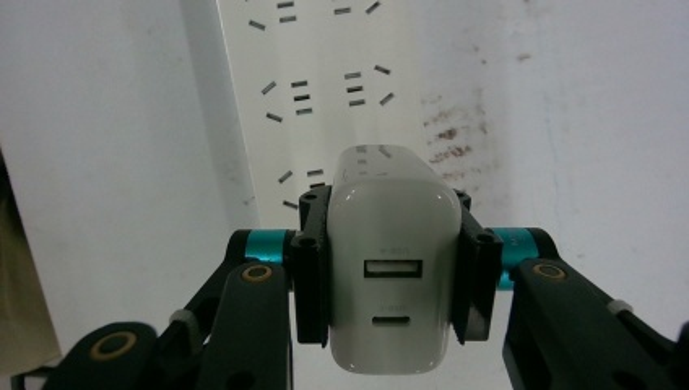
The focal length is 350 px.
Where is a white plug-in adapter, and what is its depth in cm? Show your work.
Position in the image: (394, 208)
Edges: (332, 259), (455, 259)
Span in pixels = 455 - 332 = 123 px
Physical span ~ 2.8 cm
Depth = focal length * physical span / span in pixels = 350 * 2.8 / 123 = 8.0 cm
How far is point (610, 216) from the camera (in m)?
0.21
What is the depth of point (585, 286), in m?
0.07
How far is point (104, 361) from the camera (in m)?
0.05
